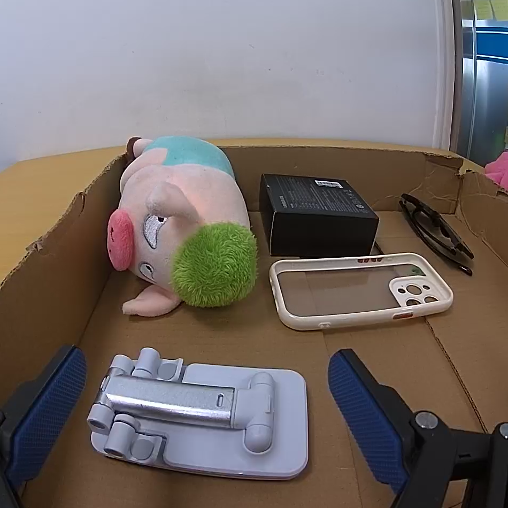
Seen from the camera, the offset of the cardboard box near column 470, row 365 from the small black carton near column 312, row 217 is 90 mm right, 107 mm down and 107 mm back.
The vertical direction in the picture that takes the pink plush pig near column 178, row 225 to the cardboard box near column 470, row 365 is down.
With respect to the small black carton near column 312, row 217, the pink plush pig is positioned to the left in the frame.
